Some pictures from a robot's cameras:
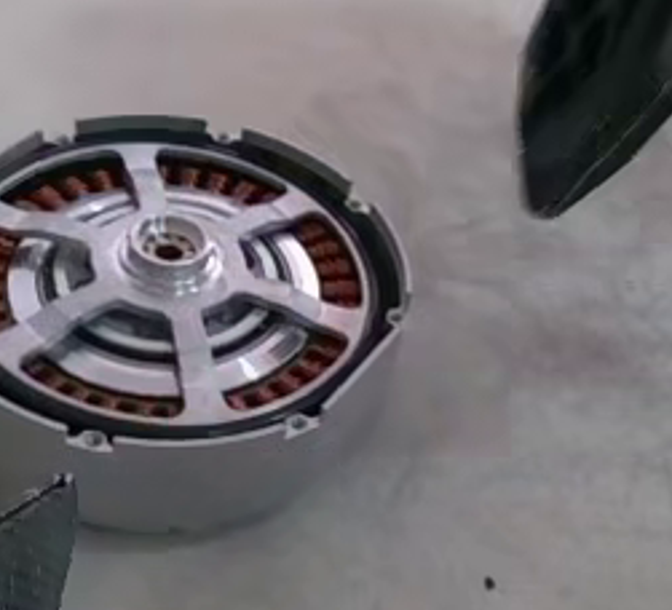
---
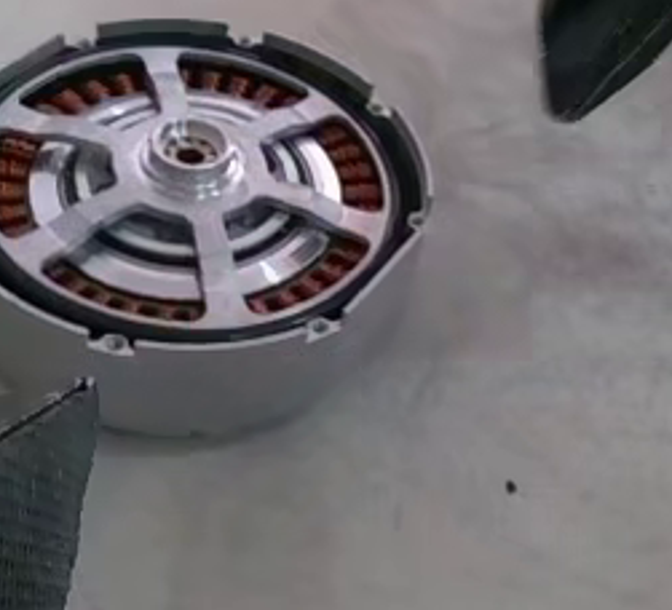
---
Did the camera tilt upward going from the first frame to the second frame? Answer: no
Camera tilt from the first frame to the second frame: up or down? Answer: down
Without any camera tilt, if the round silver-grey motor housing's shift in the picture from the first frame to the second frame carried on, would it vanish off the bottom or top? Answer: top
